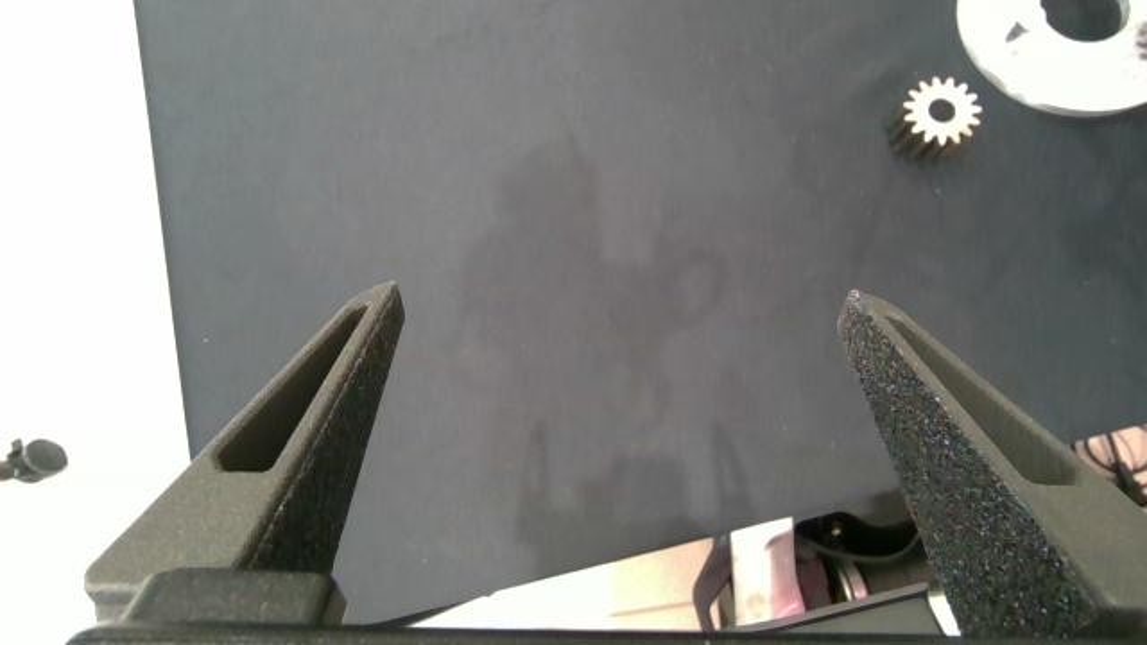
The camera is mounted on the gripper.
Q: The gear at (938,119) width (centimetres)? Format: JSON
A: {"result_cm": 4.1}
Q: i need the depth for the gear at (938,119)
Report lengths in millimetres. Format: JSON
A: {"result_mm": 337}
